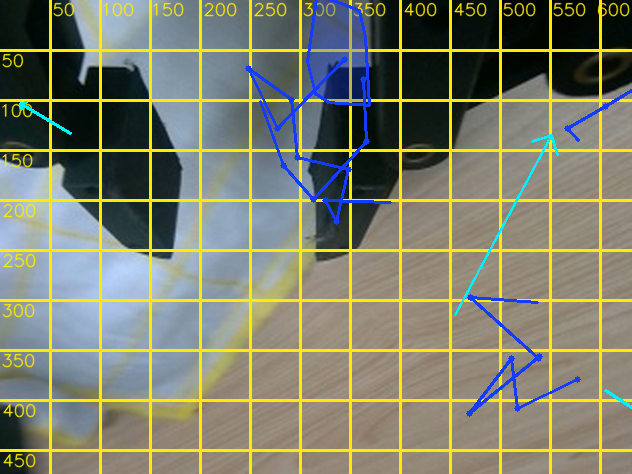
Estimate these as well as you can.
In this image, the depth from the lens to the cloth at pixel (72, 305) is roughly 179 millimetres.
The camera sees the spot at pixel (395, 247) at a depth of 161 millimetres.
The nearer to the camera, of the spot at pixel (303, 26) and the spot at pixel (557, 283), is the spot at pixel (303, 26).
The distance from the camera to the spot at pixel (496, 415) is 200 millimetres.
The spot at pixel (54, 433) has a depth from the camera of 229 millimetres.
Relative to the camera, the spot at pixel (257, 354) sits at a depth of 192 millimetres.
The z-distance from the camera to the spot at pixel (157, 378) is 204 millimetres.
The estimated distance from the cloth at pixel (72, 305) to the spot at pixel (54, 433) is 103 millimetres.
